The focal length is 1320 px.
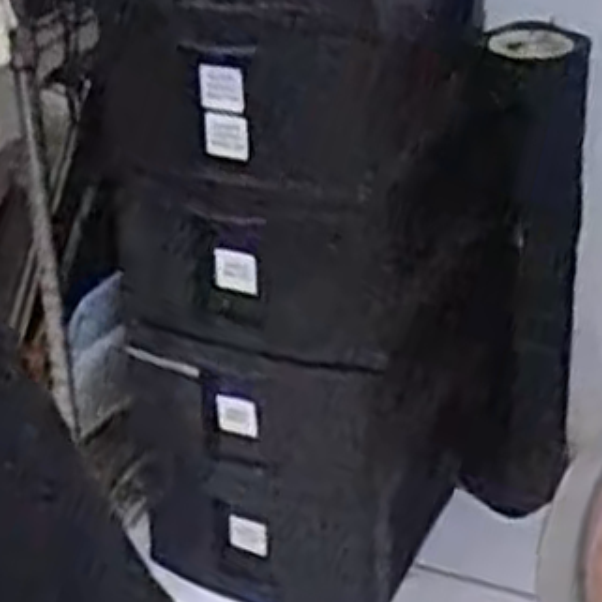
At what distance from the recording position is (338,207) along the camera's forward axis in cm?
143.3

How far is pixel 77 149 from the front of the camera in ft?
4.817

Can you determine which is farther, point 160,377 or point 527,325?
point 160,377

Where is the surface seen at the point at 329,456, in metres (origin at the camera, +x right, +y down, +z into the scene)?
(0.033, 0.182, 1.583)

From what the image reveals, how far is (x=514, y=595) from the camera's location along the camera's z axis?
167.9 centimetres

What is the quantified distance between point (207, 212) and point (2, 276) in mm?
283

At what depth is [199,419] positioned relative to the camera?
1.606 metres

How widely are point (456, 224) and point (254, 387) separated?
0.317m

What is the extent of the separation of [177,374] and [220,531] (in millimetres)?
216

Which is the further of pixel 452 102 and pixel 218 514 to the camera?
pixel 218 514

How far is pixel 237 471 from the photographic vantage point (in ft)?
5.339

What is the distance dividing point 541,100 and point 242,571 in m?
0.706

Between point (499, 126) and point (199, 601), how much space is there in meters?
0.741

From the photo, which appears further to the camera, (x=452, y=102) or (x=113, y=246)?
(x=113, y=246)

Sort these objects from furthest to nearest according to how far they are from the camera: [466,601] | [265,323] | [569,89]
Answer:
[466,601] > [265,323] > [569,89]

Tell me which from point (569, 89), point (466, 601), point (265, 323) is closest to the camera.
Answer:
point (569, 89)

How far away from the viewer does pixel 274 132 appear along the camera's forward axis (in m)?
1.384

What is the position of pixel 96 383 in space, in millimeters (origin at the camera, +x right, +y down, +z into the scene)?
(-251, 101, 1633)

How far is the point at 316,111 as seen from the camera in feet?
4.570

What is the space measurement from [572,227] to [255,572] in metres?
0.603

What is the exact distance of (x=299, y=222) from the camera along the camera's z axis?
1439mm

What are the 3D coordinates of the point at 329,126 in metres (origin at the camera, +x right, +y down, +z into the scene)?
(0.030, -0.187, 1.411)

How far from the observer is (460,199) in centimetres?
143.1
